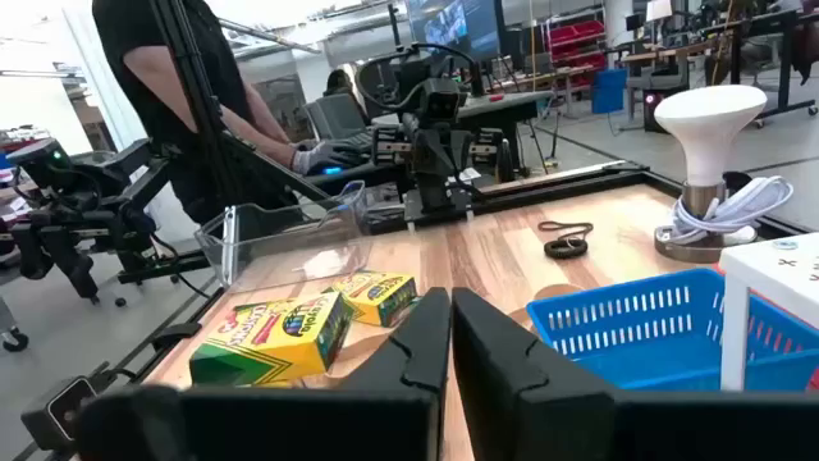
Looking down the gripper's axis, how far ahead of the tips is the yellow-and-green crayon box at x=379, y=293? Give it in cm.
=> It's 30.0 cm.
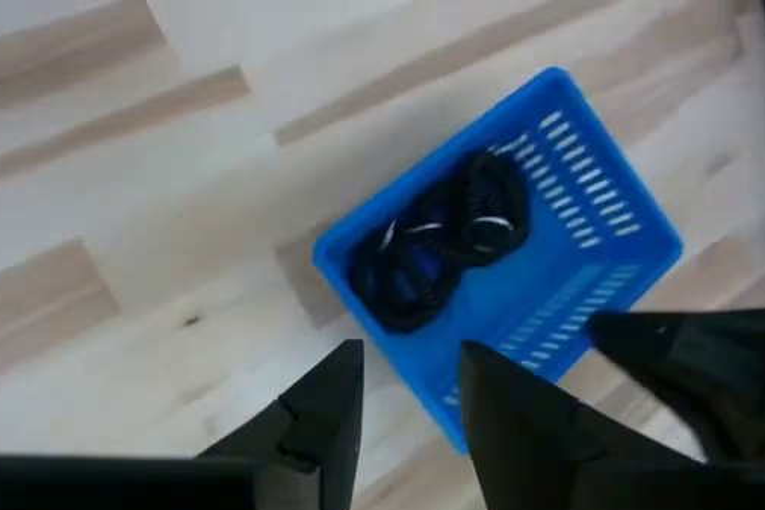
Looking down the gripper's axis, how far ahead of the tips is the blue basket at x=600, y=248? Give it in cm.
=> It's 16.4 cm.
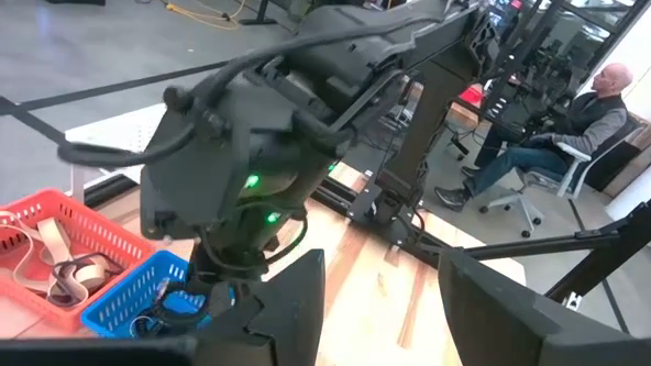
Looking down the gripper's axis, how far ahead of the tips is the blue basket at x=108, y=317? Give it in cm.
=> It's 20.5 cm.
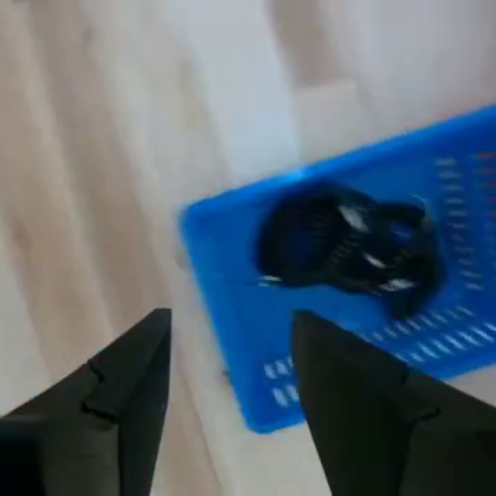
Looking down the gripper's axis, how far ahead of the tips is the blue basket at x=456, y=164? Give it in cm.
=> It's 13.4 cm.
